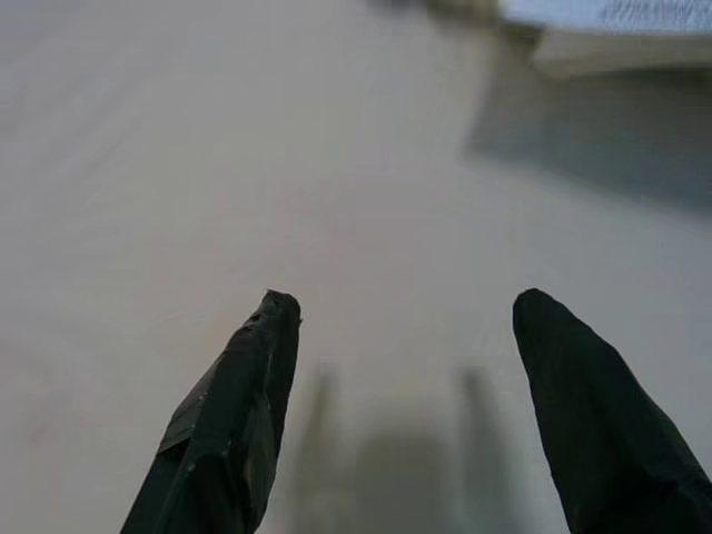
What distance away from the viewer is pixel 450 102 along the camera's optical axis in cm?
27.3

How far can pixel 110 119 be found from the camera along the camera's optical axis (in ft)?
1.077

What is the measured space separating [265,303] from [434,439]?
108 millimetres

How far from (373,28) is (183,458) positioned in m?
0.332

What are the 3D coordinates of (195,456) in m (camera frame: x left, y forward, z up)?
(0.023, 0.062, -0.026)

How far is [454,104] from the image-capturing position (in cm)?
27.2

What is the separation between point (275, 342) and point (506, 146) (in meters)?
0.205

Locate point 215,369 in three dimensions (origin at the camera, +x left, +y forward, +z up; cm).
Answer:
(2.5, 7.7, -1.8)

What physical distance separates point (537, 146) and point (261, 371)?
0.711 feet

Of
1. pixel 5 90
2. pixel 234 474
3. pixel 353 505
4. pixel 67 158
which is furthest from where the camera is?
pixel 5 90

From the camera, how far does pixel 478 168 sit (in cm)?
24.3

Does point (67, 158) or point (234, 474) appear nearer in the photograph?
point (234, 474)

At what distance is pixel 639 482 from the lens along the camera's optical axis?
6.2 centimetres

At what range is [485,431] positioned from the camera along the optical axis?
0.571 ft

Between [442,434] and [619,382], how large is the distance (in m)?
0.114

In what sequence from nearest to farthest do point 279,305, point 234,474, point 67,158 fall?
point 234,474 → point 279,305 → point 67,158

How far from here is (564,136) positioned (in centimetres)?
24.3

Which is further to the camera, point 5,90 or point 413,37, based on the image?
point 5,90

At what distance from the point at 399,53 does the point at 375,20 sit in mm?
47

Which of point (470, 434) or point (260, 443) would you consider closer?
point (260, 443)

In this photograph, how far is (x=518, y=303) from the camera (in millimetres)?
107

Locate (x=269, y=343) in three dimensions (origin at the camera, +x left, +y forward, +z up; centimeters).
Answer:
(1.7, 8.3, -1.4)

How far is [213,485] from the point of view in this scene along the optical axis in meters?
0.063
